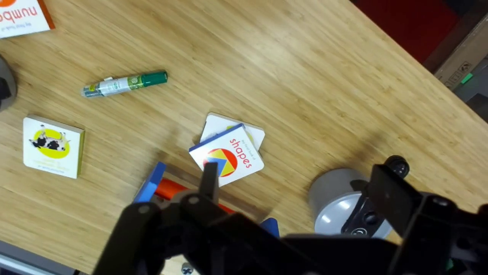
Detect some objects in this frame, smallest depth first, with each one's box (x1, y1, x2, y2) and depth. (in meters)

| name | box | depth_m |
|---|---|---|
| green marker | [81, 71, 167, 97] | 0.425 |
| white cow book | [200, 113, 265, 150] | 0.464 |
| white cow book | [189, 123, 264, 186] | 0.479 |
| white cow book | [23, 115, 85, 179] | 0.485 |
| cardboard box | [434, 15, 488, 90] | 1.241 |

